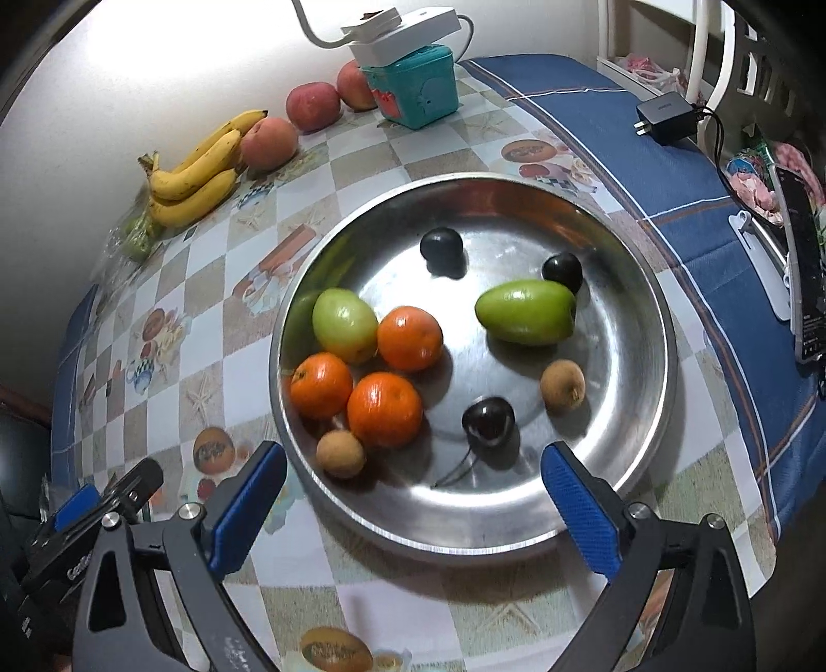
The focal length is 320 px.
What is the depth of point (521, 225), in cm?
19.8
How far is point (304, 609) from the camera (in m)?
0.152
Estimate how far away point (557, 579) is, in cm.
12.8
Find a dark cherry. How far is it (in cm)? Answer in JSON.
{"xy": [488, 420], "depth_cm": 15.4}
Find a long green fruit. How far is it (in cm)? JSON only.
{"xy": [527, 311], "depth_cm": 15.3}
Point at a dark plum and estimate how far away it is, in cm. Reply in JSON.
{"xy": [563, 272], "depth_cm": 16.8}
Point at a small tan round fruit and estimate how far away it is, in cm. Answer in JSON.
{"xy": [341, 454], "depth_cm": 15.2}
